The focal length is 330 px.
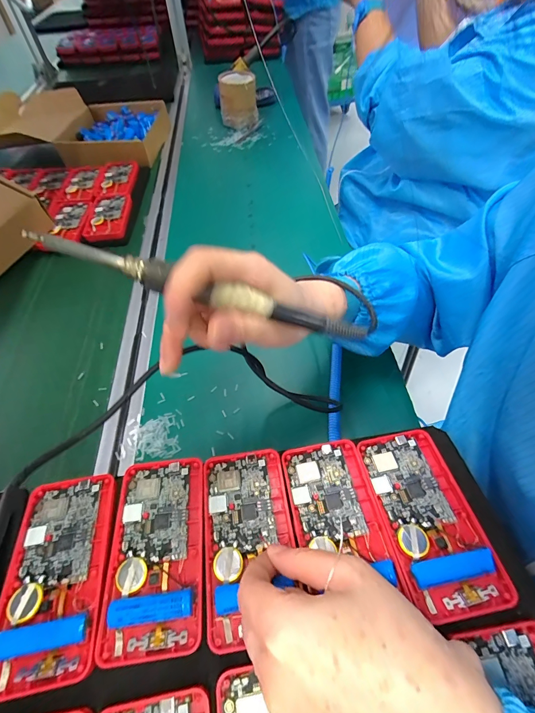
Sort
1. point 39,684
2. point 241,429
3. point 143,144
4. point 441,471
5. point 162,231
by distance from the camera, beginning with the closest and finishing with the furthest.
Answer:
point 39,684 → point 441,471 → point 241,429 → point 162,231 → point 143,144

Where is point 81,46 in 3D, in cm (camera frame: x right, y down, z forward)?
(-62.3, -103.5, 109.4)

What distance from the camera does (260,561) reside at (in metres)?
0.208

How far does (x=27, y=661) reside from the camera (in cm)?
19.3

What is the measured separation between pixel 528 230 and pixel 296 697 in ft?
1.040

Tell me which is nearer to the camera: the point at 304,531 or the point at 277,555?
the point at 277,555

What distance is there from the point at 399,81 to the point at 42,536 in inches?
27.35

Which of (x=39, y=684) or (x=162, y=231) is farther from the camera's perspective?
(x=162, y=231)

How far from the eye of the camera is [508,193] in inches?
11.36

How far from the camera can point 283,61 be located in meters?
1.103

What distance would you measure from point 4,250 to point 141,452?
0.375 metres

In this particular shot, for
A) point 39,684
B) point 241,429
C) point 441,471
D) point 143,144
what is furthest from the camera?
point 143,144

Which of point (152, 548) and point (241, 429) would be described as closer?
point (152, 548)

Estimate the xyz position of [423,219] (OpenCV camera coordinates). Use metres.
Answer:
(0.313, -0.275, 0.657)

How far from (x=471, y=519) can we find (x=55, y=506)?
304 millimetres

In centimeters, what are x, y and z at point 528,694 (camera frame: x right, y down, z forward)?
(14.5, 18.8, 18.1)

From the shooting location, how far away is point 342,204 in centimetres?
74.9

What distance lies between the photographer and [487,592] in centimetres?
20.6

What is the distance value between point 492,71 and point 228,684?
726 millimetres

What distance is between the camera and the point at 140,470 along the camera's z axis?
26.4 centimetres

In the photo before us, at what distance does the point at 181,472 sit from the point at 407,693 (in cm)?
18.8

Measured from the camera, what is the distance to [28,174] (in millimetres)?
650

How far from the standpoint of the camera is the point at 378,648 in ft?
0.465
